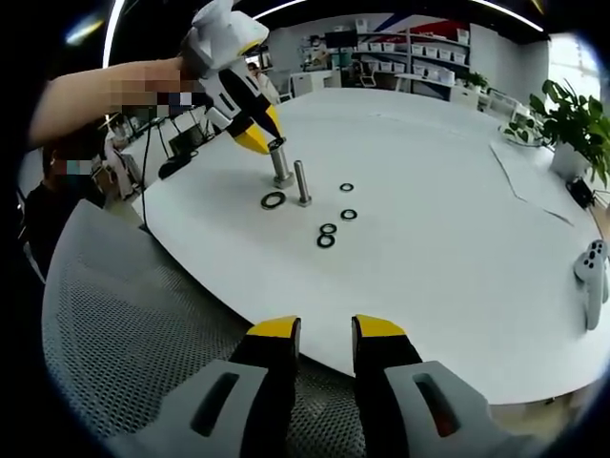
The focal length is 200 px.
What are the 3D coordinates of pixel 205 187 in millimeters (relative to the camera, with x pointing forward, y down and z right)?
(347, -80, -215)

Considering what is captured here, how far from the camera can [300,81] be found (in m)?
2.678

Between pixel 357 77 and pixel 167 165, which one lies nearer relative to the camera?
pixel 167 165

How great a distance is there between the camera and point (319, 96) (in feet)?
2.650

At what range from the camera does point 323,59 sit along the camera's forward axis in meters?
3.017

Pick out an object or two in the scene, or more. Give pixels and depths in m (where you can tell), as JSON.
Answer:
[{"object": "thin stud", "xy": [302, 181], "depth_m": 0.240}, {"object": "thick threaded stud", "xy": [280, 164], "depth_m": 0.277}, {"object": "white table", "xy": [448, 219], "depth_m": 0.213}, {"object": "mesh chair", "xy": [143, 324]}]

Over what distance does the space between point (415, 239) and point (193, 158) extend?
58.6 centimetres

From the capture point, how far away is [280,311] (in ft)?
0.549

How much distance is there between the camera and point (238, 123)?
198mm

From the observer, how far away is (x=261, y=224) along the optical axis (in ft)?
0.817

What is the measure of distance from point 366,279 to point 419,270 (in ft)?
0.179

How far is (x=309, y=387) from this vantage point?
117 millimetres

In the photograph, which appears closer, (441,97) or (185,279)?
(185,279)

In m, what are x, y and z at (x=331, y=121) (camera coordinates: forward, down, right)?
(0.498, -0.293, 0.043)

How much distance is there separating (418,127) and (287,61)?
3.996 meters

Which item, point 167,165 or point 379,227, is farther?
point 167,165

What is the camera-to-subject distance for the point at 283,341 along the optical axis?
83 mm

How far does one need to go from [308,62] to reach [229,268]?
445.5cm
